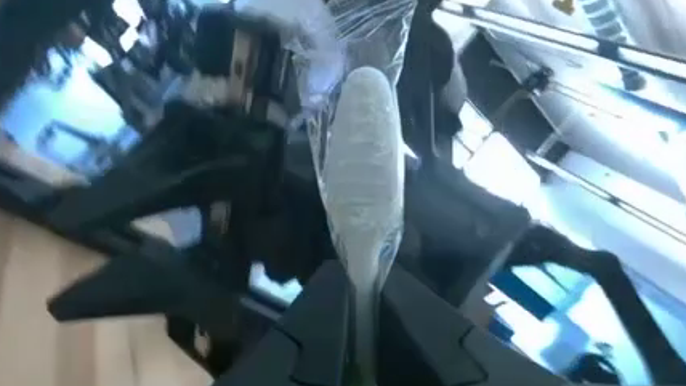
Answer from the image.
Q: Tell me the distance between the camera and the wrapped green-and-white toothbrush @ [361, 162]. (in meters)
A: Roughly 0.10 meters
Q: What's the distance from my viewpoint to the surface at [657, 24] in meters?
A: Roughly 3.31 meters
Q: How far do you reckon the surface at [657, 24] is from the surface at [106, 146] in meters?
A: Roughly 3.42 meters
